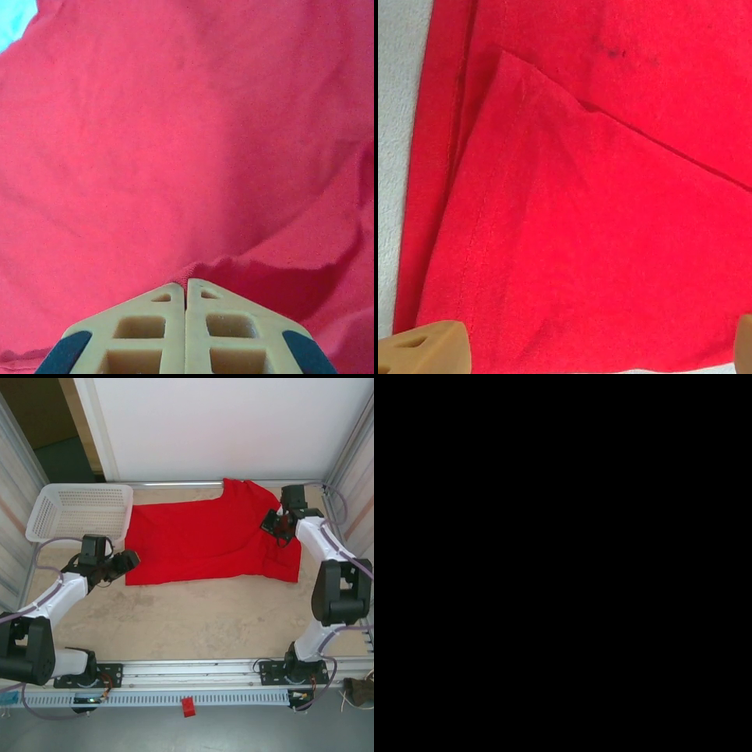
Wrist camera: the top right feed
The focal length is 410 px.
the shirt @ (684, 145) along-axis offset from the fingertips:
0.145 m.
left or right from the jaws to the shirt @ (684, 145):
Right.
